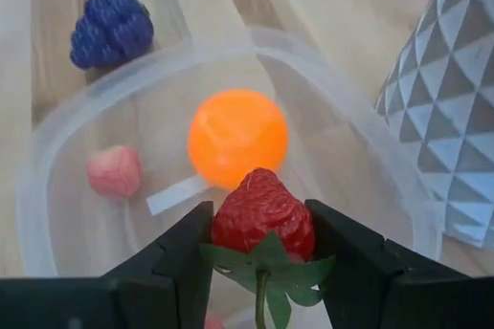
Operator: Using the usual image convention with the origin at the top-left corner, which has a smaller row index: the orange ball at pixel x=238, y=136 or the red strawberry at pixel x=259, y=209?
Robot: the orange ball
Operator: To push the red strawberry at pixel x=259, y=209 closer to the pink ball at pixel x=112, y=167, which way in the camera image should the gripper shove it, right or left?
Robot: left
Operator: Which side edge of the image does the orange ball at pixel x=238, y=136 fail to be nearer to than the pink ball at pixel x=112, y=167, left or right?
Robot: left
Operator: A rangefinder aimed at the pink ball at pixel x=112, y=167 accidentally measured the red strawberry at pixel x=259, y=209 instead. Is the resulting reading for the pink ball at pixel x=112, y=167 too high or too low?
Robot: too low
